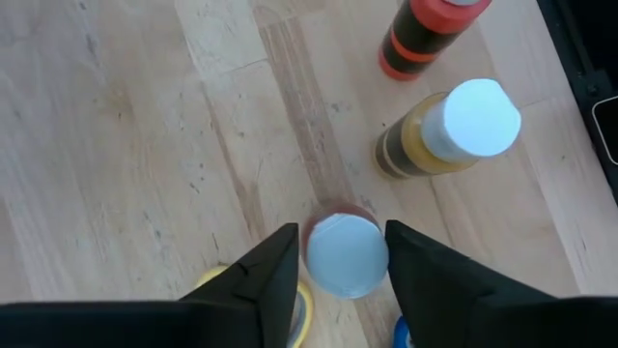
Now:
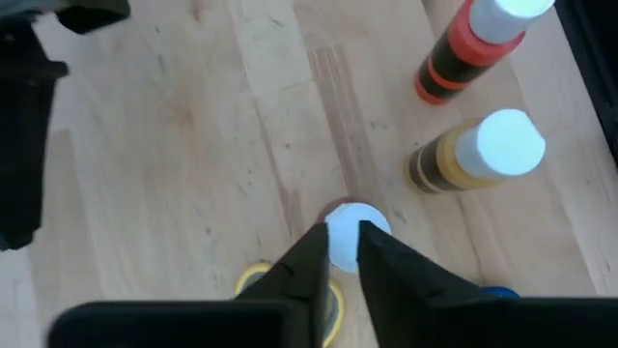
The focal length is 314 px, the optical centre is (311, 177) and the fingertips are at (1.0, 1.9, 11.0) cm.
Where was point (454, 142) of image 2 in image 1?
[419, 121]
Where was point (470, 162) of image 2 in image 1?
[438, 143]
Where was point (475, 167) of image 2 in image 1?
[443, 148]
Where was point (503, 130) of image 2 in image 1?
[473, 103]
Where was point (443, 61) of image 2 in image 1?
[407, 30]
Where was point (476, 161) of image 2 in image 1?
[444, 142]
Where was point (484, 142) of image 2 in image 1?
[450, 118]
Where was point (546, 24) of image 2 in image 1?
out of view
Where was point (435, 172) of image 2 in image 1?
[401, 156]
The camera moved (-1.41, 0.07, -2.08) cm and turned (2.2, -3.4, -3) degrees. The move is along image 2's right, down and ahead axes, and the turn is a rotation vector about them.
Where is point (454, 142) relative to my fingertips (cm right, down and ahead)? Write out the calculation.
In image 1: (419, 121)
Lens distortion: small
Corrected for the turn = (419, 121) rotated by (-2.2, 3.4, 3) degrees = (442, 139)
Shift in x = 442 - 454 = -12 px
Pixels from centre = 442 - 311 = 131 px
Depth = (focal length * move right - pixels from centre * move ahead) / shift = (314 * (-1.41) - 131 * (-2.08)) / (-12) = (-442.74 - (-272.48)) / (-12) = -170.26 / (-12) = 14.2 cm
Right of the camera = (x - centre x) * depth / focal length = (454 - 311) * 14.2 / 314 = 6.5 cm
Down from the camera = (y - centre y) * depth / focal length = (142 - 177) * 14.2 / 314 = -1.6 cm
Offset = (right, down, depth) - fingertips = (6.5, -1.6, 14.2) - (1.0, 1.9, 11.0) = (5.5, -3.5, 3.2) cm
Would closing now pinch that exact spot? no
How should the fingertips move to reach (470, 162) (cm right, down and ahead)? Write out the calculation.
In image 1: (438, 143)
Lens distortion: small
Corrected for the turn = (438, 143) rotated by (-2.2, 3.4, 3) degrees = (461, 162)
Shift in x = 461 - 470 = -9 px, too small to triangulate
Depth ≈ 13.0 cm
Right of the camera = (x - centre x) * depth / focal length = (470 - 311) * 13.0 / 314 = 6.6 cm
Down from the camera = (y - centre y) * depth / focal length = (162 - 177) * 13.0 / 314 = -0.6 cm
Offset = (right, down, depth) - fingertips = (6.6, -0.6, 13.0) - (1.0, 1.9, 11.0) = (5.6, -2.5, 2.0) cm
Would closing now pinch that exact spot? no
